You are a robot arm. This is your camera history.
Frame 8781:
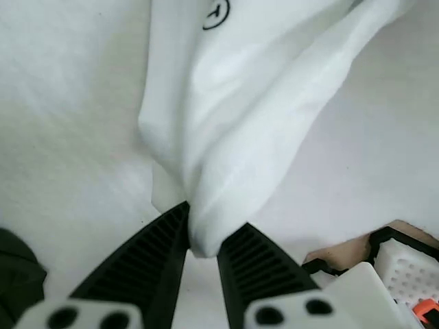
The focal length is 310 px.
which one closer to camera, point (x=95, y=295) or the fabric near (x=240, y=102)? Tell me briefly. point (x=95, y=295)
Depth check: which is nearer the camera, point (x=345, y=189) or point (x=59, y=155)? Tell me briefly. It looks like point (x=59, y=155) is nearer.
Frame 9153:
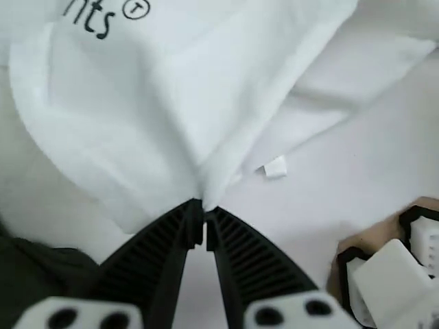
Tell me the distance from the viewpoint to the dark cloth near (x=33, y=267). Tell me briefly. Around 206 millimeters.
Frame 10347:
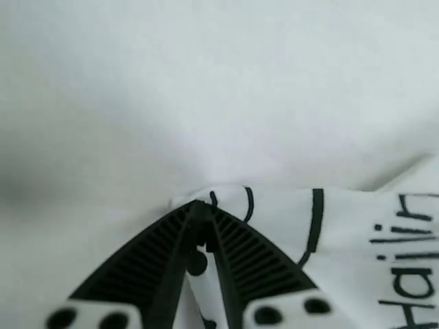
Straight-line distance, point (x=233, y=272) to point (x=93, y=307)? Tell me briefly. About 39 millimeters apart.
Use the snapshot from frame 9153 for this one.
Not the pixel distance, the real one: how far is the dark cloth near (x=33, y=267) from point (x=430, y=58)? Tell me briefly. Looks like 284 millimeters.
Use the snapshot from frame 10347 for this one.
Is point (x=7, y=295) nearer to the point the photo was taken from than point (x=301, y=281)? no
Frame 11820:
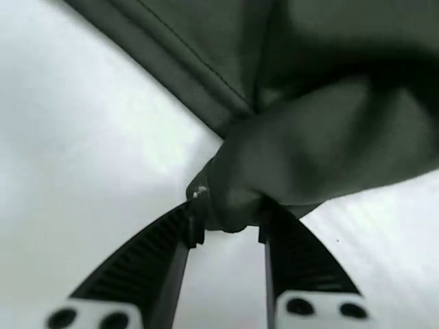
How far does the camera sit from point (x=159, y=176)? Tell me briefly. Somewhere near 140 millimeters.
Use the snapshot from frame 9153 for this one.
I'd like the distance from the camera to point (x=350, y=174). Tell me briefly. It's about 216 millimeters away.
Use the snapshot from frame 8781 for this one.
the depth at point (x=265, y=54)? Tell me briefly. Roughly 136 millimeters.
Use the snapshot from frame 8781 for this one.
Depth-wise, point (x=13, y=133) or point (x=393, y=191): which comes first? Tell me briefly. It's point (x=13, y=133).
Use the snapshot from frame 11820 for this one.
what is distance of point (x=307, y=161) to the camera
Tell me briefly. Looks like 118 millimeters.
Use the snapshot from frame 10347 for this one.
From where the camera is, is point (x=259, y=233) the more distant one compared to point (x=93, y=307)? yes
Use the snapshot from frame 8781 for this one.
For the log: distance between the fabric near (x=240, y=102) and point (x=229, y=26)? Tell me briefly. My estimate is 32 millimeters.
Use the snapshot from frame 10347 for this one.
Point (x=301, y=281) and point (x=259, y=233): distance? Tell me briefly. Approximately 24 millimeters.
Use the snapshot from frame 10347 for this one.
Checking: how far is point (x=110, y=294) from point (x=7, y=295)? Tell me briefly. Looks like 107 millimeters.
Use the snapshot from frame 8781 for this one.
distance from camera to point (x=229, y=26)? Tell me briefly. 130 millimeters or so.
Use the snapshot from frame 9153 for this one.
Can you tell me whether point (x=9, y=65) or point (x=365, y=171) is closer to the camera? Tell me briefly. That would be point (x=9, y=65).
